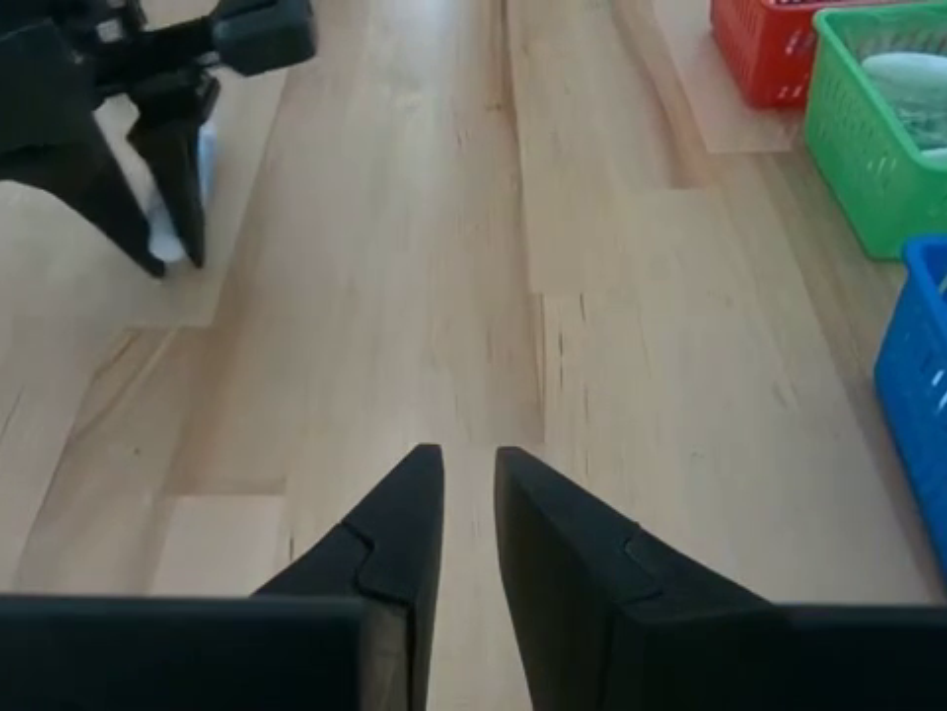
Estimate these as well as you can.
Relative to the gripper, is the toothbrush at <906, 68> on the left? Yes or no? No.
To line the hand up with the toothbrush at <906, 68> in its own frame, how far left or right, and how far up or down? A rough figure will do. 19 cm to the right and 8 cm up.
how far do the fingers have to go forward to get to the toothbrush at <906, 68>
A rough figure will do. 20 cm.
